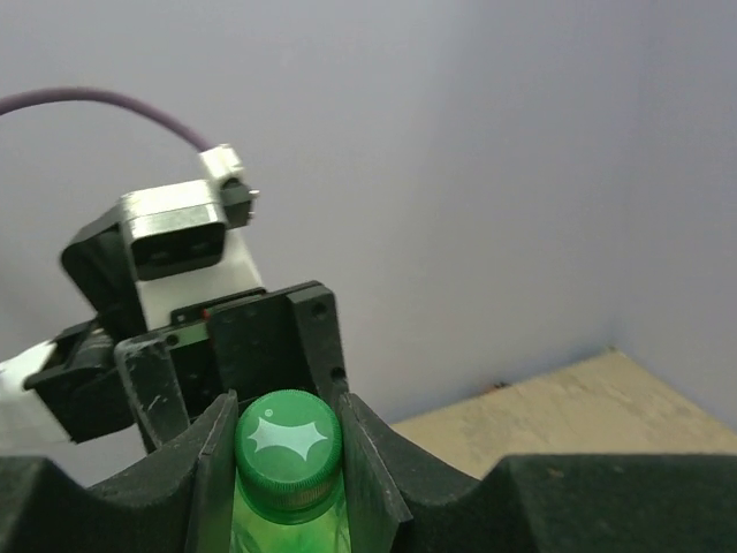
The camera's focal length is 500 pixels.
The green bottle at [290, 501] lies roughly 1.3 inches from the fingertips.
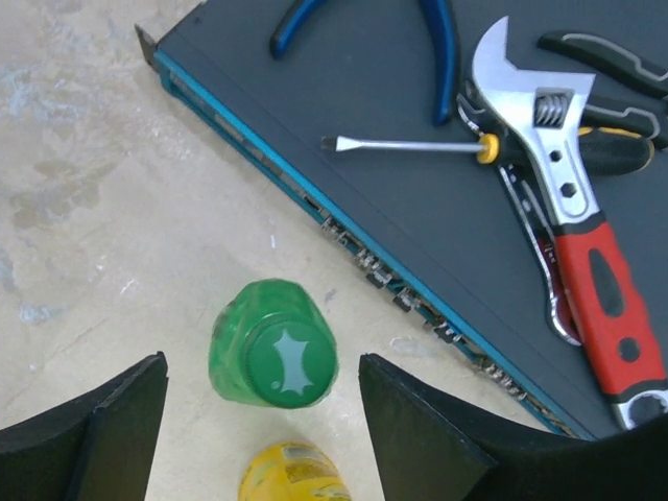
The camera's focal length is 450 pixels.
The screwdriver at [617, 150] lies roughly 10.1 inches from the fingertips.
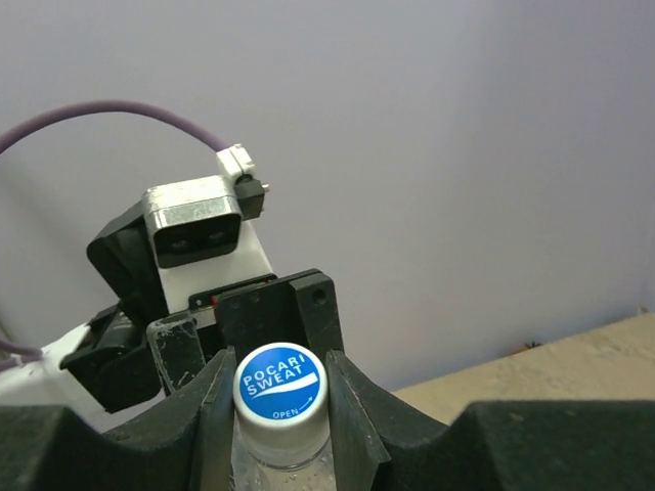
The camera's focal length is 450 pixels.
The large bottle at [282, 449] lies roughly 1.1 inches from the fingertips.
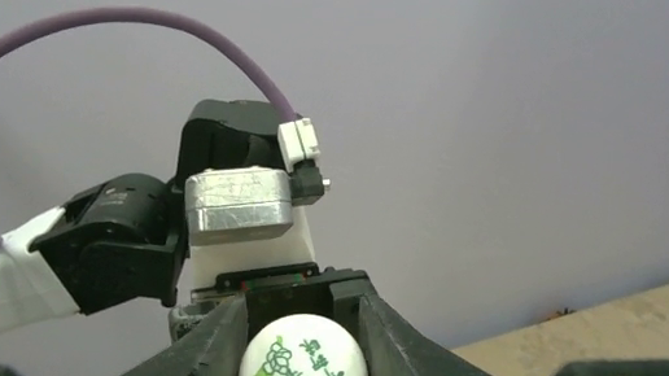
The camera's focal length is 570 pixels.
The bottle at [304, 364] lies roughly 0.9 inches from the fingertips.
